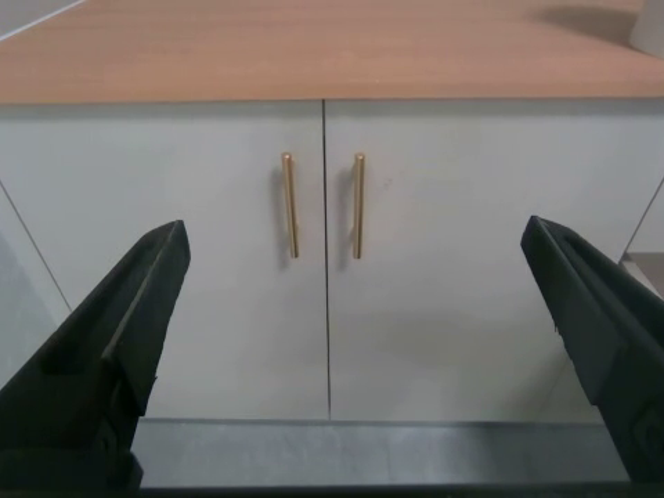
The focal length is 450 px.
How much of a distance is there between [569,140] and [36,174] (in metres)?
0.66

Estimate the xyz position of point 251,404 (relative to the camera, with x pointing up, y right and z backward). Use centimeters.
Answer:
(-31.7, -16.6, -91.7)

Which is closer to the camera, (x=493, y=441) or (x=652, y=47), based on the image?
(x=652, y=47)

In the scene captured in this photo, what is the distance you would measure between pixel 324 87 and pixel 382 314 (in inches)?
15.10

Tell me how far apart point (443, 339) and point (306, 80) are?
19.42 inches

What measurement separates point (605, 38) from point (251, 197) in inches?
21.23

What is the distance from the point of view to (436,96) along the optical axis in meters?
0.49

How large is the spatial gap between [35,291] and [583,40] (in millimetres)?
891

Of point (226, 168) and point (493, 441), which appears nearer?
point (226, 168)

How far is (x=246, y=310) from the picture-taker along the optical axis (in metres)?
0.73

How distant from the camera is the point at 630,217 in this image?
0.61 m

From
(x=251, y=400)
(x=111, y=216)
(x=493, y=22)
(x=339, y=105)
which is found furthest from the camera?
(x=251, y=400)

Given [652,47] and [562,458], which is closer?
[652,47]

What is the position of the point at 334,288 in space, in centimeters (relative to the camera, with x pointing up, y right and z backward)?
(-6.0, 0.2, -69.8)

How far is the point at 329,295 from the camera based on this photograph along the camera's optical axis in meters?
0.71

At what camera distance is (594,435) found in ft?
3.40

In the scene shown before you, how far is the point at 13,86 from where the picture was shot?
49.3cm

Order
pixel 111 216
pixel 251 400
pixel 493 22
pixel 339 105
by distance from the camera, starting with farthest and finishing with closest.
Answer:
pixel 251 400 > pixel 493 22 > pixel 111 216 > pixel 339 105

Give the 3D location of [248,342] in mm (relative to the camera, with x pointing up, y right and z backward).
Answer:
(-161, -146, -783)

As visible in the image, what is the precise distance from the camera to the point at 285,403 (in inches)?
36.02

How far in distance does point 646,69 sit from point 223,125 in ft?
1.61

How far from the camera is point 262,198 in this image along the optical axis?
1.932 feet

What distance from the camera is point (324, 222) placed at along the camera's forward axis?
614mm
